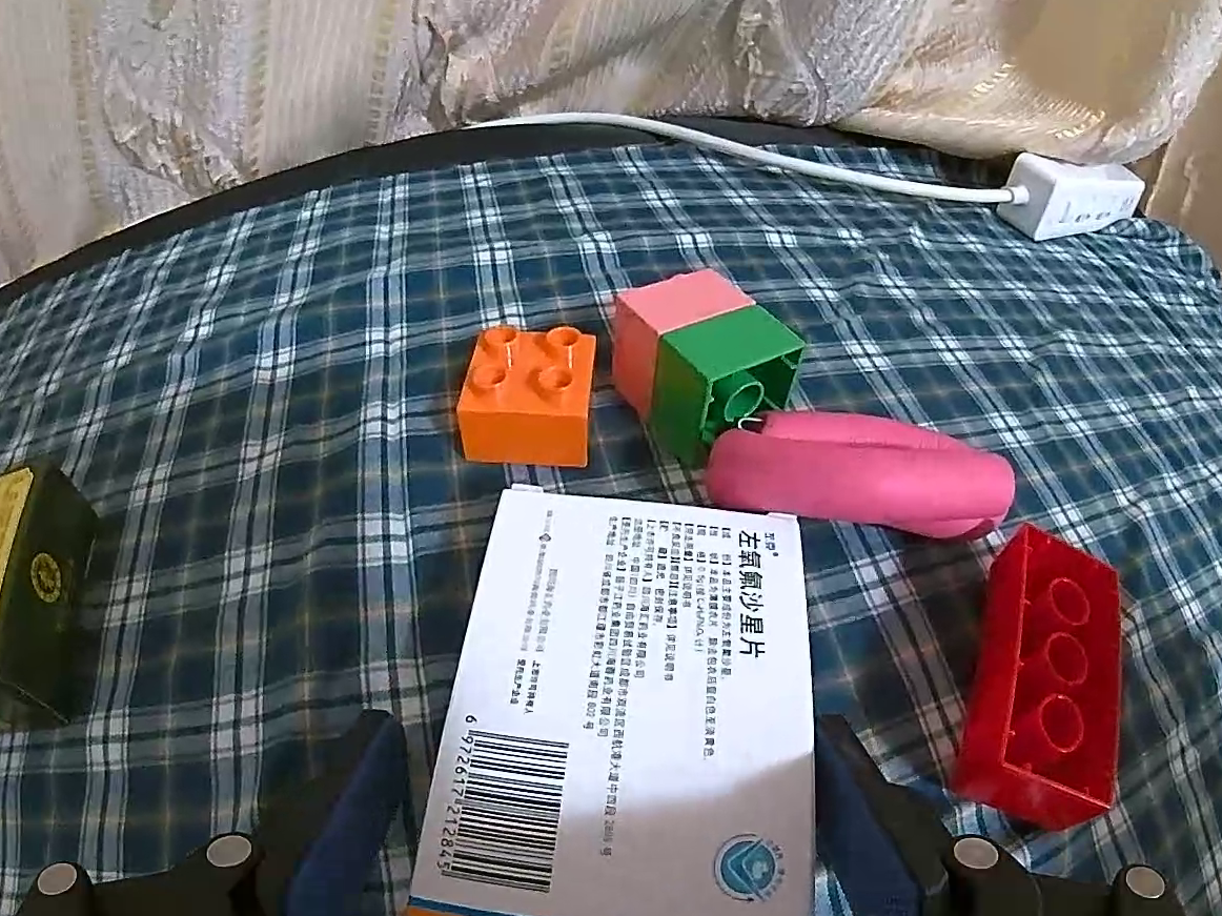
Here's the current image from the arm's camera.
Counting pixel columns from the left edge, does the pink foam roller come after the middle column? yes
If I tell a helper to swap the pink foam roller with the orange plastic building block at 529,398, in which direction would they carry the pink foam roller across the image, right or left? left
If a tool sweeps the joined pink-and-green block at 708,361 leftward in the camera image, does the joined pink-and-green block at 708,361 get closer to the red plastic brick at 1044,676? no
